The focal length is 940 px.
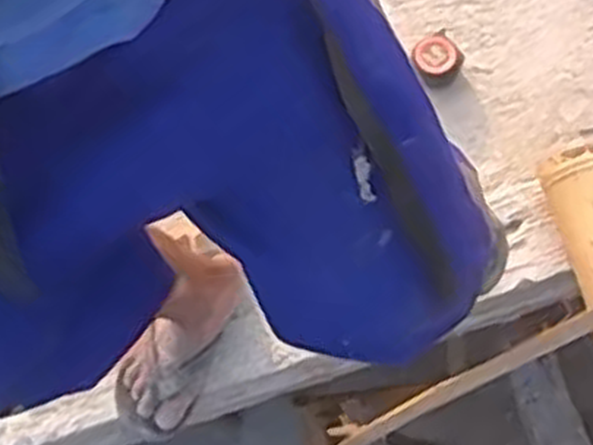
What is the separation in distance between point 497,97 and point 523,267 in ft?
0.87

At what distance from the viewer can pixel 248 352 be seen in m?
1.16

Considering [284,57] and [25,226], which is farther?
[25,226]

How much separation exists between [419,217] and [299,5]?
15.9 cm

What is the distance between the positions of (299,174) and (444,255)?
11.1 centimetres

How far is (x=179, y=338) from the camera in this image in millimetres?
1130

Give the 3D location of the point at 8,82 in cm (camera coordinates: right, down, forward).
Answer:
(-14.3, -7.1, 50.2)

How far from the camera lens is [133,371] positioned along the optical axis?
1.15 meters

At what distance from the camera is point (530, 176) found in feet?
4.01

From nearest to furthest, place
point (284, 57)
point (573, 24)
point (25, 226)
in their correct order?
point (284, 57)
point (25, 226)
point (573, 24)

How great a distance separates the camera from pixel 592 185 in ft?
3.57

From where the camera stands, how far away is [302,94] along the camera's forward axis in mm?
528

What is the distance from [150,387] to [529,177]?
1.782 feet

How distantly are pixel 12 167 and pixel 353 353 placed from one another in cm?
30.9

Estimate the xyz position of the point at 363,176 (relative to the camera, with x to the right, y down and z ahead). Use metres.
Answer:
(0.041, -0.028, 0.559)

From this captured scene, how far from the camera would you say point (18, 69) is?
19.63 inches

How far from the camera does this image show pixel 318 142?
54.7 cm

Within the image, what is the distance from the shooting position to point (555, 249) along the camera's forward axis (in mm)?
1155

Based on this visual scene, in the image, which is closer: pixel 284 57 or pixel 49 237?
pixel 284 57

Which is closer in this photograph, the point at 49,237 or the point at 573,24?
the point at 49,237

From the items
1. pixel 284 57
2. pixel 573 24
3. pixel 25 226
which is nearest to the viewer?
pixel 284 57

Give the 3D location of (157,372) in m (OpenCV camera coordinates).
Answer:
(-0.156, 0.174, 1.141)

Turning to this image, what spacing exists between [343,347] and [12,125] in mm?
313
